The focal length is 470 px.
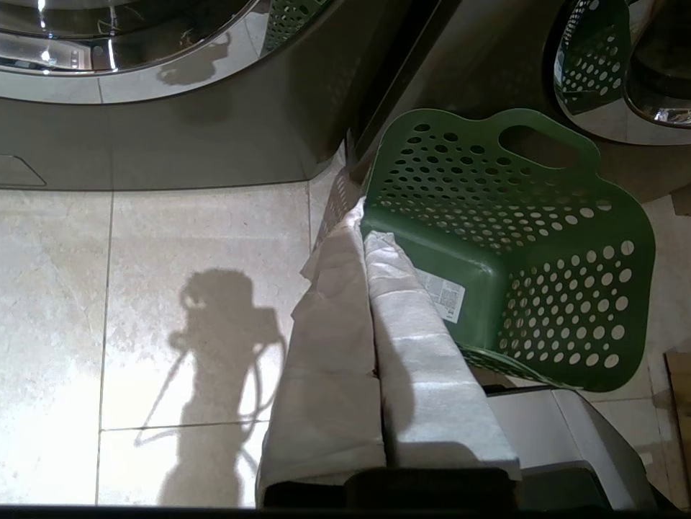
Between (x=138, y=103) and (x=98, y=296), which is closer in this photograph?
(x=138, y=103)

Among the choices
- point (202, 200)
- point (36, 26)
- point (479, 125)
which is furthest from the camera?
point (202, 200)

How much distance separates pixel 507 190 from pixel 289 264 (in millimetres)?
373

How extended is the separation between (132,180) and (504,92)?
560mm

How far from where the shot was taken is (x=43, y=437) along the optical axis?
675 millimetres

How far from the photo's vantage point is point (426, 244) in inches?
34.81

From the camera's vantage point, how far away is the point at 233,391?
2.481 ft

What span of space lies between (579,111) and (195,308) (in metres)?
0.623

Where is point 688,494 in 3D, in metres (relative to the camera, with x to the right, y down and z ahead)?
(0.644, 0.441, 0.911)

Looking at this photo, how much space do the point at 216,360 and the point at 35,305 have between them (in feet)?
0.974

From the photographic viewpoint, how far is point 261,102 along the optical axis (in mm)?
572

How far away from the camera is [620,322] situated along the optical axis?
2.052 feet

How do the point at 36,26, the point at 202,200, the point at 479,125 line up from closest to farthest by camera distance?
the point at 36,26 → the point at 479,125 → the point at 202,200

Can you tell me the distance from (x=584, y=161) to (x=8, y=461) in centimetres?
90.3

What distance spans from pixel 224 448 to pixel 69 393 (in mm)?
254

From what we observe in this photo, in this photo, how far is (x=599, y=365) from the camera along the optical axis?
2.048 feet

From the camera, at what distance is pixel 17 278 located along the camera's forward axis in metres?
0.717

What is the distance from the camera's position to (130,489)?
0.687 meters

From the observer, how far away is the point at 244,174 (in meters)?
0.773

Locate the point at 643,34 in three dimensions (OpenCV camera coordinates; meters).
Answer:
(0.287, -0.217, 0.471)

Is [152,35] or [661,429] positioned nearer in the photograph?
[152,35]

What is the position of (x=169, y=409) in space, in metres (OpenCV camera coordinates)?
(-0.279, 0.236, 0.725)
